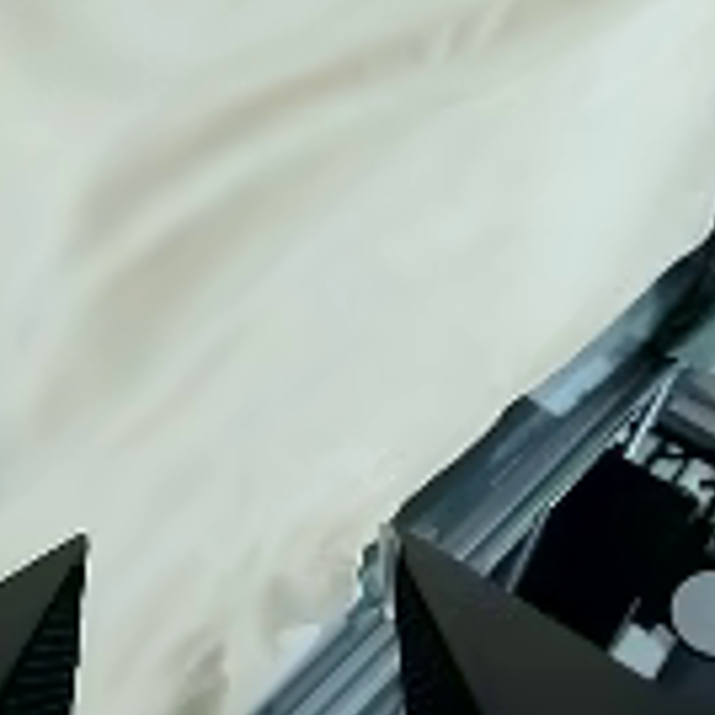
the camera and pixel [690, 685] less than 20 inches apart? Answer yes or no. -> no
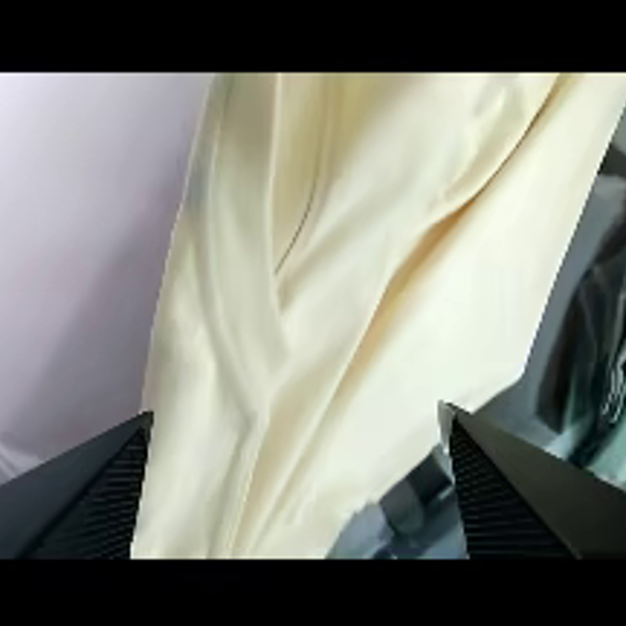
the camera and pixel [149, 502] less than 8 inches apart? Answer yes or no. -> no
